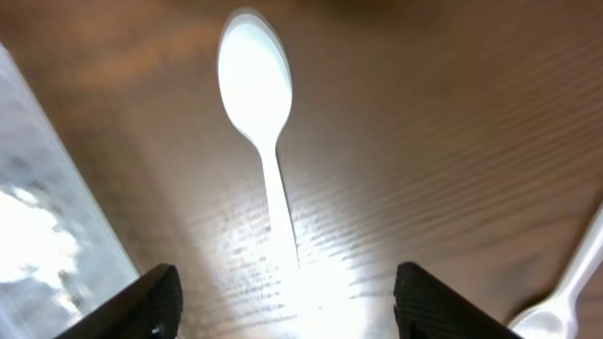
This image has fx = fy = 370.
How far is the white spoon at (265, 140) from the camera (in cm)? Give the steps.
True span: about 15.2 cm
Edge pixels: (240, 10), (292, 272)
Span in pixels = sqrt((292 - 240)^2 + (272 - 10)^2) = 267 px
Distance = focal length * true span / span in pixels = 370 * 15.2 / 267 = 21.1 cm
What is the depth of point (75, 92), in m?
0.20
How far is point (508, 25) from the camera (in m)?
0.18
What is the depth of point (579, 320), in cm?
22.6
